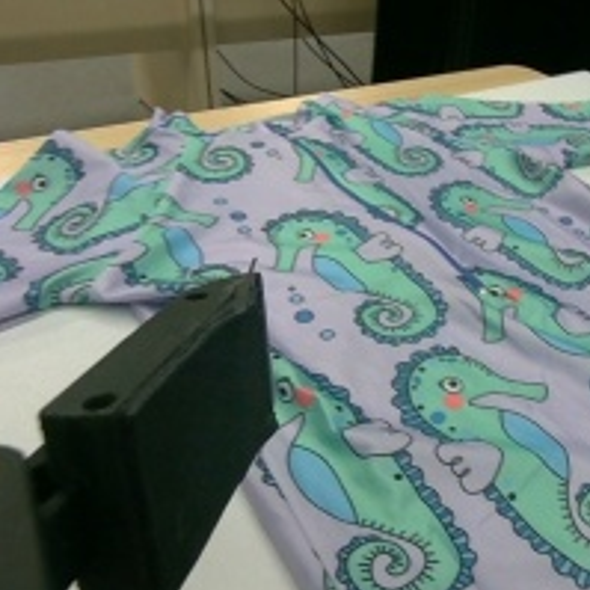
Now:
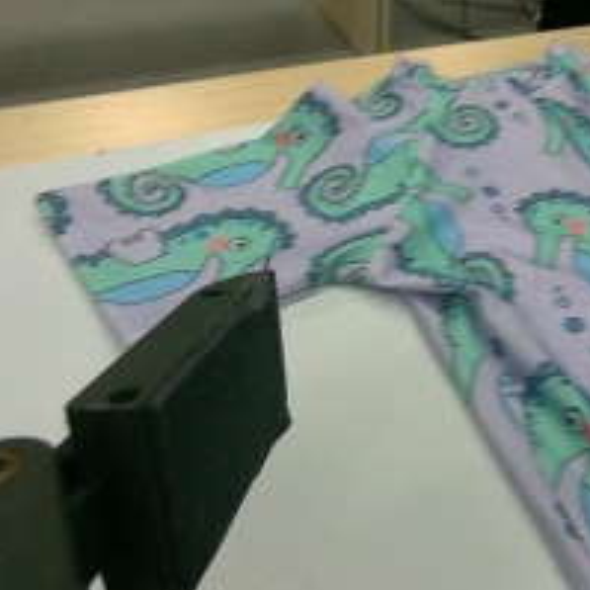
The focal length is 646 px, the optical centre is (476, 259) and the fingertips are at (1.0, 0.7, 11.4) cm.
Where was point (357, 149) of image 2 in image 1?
[99, 189]
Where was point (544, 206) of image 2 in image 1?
[290, 224]
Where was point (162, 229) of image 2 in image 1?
out of view
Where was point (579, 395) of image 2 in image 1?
[296, 370]
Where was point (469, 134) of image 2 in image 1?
[222, 171]
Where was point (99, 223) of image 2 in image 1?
out of view
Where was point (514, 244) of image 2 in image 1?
[255, 256]
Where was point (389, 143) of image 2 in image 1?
[137, 182]
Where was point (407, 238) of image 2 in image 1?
[139, 258]
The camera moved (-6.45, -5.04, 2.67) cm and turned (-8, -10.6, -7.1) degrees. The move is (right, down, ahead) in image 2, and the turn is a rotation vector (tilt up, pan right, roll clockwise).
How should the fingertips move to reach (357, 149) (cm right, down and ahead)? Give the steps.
Match in image 1: (99, 189)
Lens distortion: small
Without the rotation = (99, 189) rotated by (8, 10.6, 7.1) degrees = (253, 69)
Parallax in x = 253 - 357 = -104 px
Pixels from centre = 253 - 476 = -223 px
Depth = (focal length * move right - pixels from centre * move ahead) / parallax = (646 * (-6.45) - (-223) * 2.67) / (-104) = (-4166.7 - (-595.41)) / (-104) = -3571.29 / (-104) = 34.3 cm
Right of the camera = (x - centre x) * depth / focal length = (357 - 476) * 34.3 / 646 = -6.3 cm
Down from the camera = (y - centre y) * depth / focal length = (149 - 259) * 34.3 / 646 = -5.8 cm
Offset = (right, down, depth) - fingertips = (-6.3, -5.8, 34.3) - (1.0, 0.7, 11.4) = (-7.3, -6.5, 22.9) cm
Is that point where the fingertips would close? no
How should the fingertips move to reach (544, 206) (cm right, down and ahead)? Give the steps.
Match in image 1: (290, 224)
Lens distortion: small
Without the rotation = (290, 224) rotated by (8, 10.6, 7.1) degrees = (423, 120)
Parallax in x = 423 - 544 = -121 px
Pixels from centre = 423 - 476 = -53 px
Depth = (focal length * move right - pixels from centre * move ahead) / parallax = (646 * (-6.45) - (-53) * 2.67) / (-121) = (-4166.7 - (-141.51)) / (-121) = -4025.19 / (-121) = 33.3 cm
Right of the camera = (x - centre x) * depth / focal length = (544 - 476) * 33.3 / 646 = 3.5 cm
Down from the camera = (y - centre y) * depth / focal length = (206 - 259) * 33.3 / 646 = -2.7 cm
Offset = (right, down, depth) - fingertips = (3.5, -2.7, 33.3) - (1.0, 0.7, 11.4) = (2.5, -3.4, 21.9) cm
Is that point where the fingertips would close? no
